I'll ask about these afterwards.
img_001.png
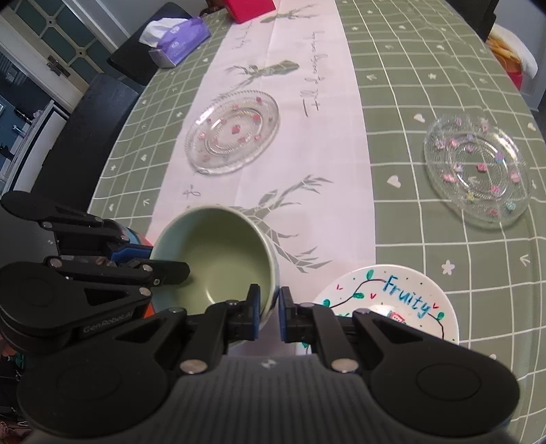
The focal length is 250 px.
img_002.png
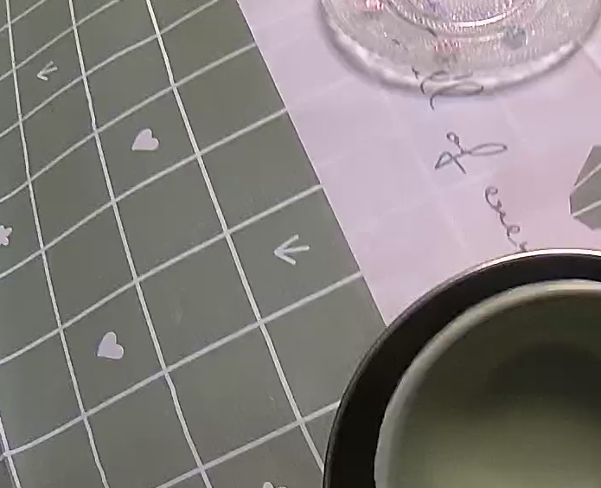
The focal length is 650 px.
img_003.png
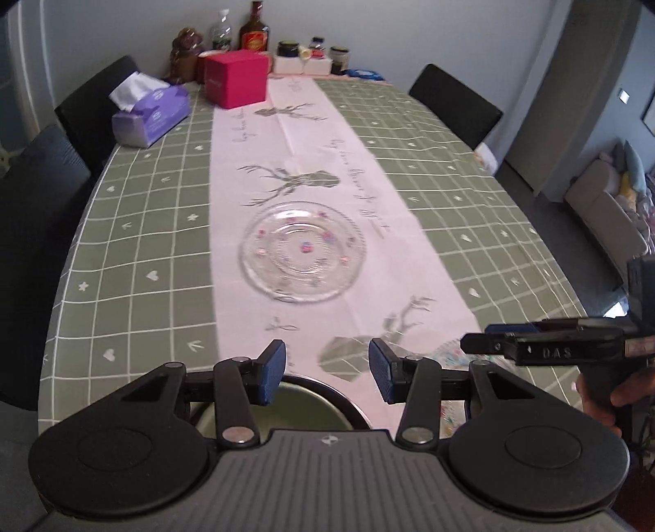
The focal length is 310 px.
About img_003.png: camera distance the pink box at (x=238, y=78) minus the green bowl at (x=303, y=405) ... 378 mm
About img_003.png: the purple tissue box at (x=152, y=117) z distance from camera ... 449 mm
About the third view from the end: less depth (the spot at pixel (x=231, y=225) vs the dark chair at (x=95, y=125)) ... the spot at pixel (x=231, y=225)
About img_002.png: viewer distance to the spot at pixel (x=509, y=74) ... 292 mm
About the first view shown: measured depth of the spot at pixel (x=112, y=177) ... 442 mm
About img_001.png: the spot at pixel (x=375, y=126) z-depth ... 290 mm
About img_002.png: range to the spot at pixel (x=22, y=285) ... 331 mm
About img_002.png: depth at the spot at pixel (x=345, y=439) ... 166 mm
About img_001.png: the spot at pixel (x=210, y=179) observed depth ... 340 mm
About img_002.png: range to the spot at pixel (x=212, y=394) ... 280 mm
